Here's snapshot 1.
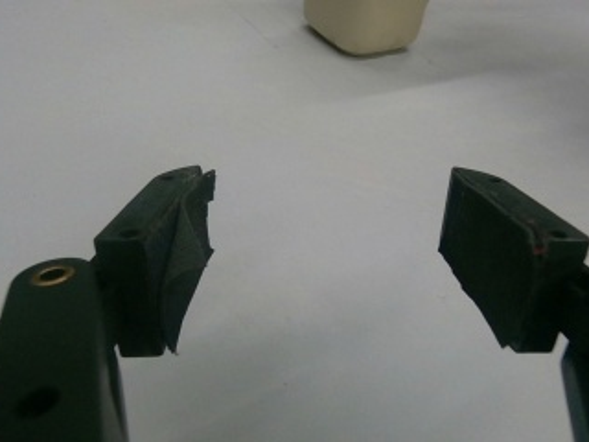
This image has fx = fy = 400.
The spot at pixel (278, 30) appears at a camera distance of 33.6 centimetres.
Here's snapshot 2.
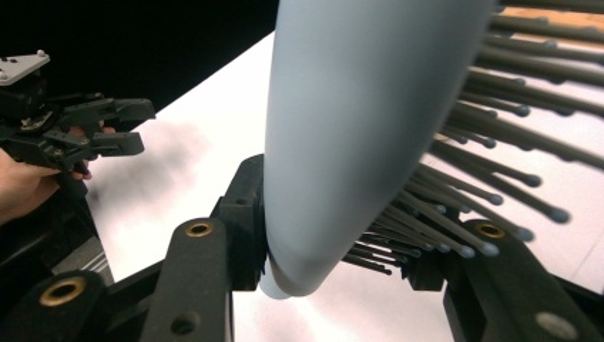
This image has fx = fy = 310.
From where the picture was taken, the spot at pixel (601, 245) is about 20.2 centimetres away.
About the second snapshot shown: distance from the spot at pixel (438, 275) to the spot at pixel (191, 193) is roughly 31.8 centimetres
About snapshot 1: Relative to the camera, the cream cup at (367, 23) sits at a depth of 29.2 centimetres.
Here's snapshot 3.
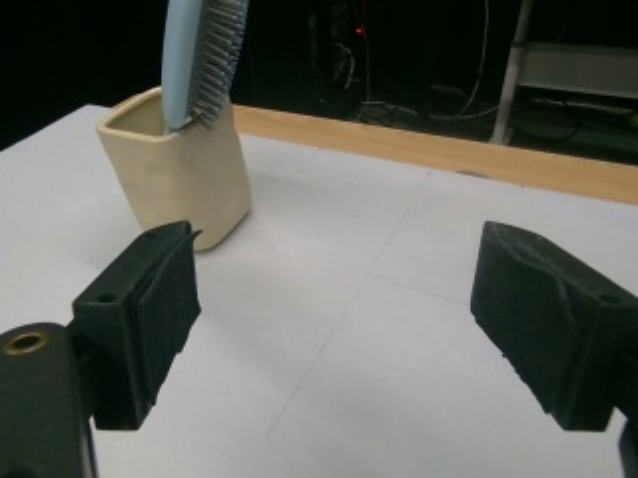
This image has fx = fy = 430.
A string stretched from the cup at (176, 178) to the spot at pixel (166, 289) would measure 23.6 centimetres.
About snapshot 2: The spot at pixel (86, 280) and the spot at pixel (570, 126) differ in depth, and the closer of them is the spot at pixel (86, 280).
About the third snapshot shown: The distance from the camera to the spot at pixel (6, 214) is 42.5 centimetres.
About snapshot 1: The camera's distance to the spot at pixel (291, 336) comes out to 14.8 centimetres.
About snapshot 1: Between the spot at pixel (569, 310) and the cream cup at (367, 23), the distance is 27.2 centimetres.
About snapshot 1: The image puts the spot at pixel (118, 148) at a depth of 20.9 centimetres.
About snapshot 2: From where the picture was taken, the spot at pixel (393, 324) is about 21.0 centimetres away.
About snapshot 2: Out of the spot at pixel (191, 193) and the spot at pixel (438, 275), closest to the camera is the spot at pixel (438, 275).
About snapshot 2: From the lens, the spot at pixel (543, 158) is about 25.2 centimetres away.
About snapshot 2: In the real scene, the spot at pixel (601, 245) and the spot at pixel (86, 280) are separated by 28.0 centimetres, point to point.
